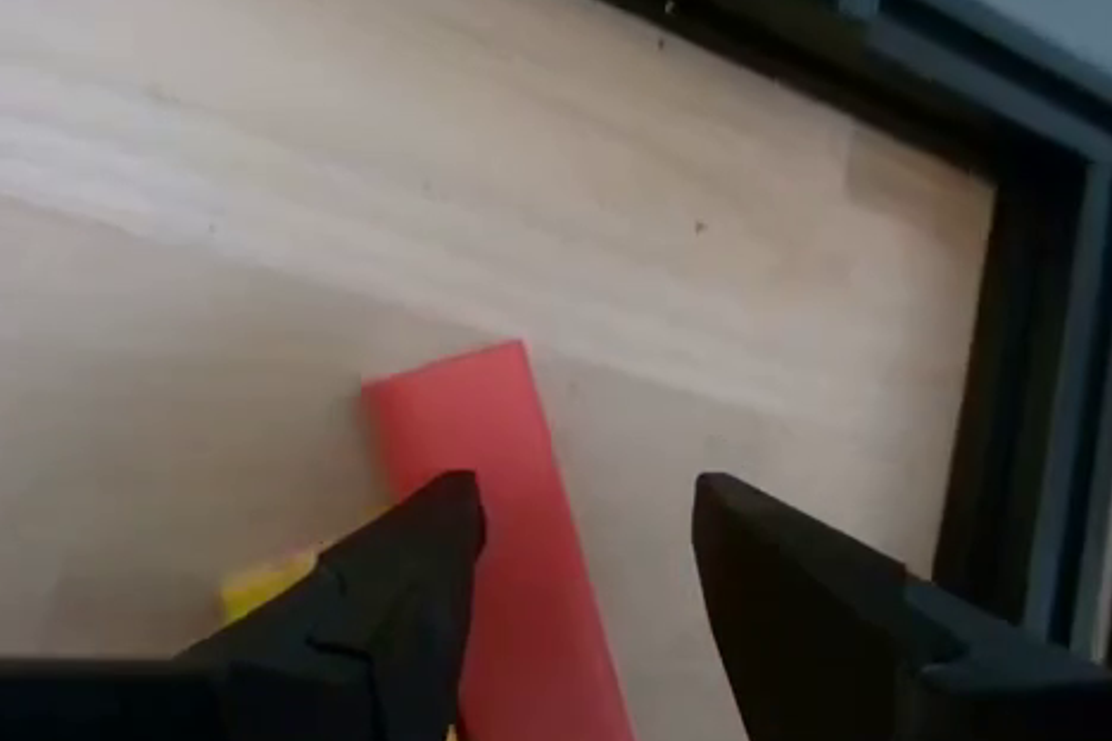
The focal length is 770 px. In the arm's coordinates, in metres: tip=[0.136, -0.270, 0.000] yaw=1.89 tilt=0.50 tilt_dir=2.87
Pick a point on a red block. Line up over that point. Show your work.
Red block: pixel (457, 414)
Going straight down, the gripper lands at: (572, 491)
Error right in the image ≈ -0.019 m
Error up in the image ≈ 0.012 m
Image right, in the arm's axes = (cos(yaw), sin(yaw)) = (cos(1.89), sin(1.89)) = (-0.314, 0.949)
Image up, in the arm's axes = (-sin(yaw), cos(yaw)) = (-0.949, -0.314)
Move = error right · image right + error up · image up = -0.019 · (-0.314, 0.949) + 0.012 · (-0.949, -0.314) = (-0.005, -0.022) m
New position = tip + move = (0.136, -0.270) + (-0.005, -0.022) = (0.131, -0.292) m
Length of the move = √((-0.005)² + (-0.022)²) = 0.023 m
Lined up to begin with (within 0.02 m)? 0.023 ≥ 0.02, so no
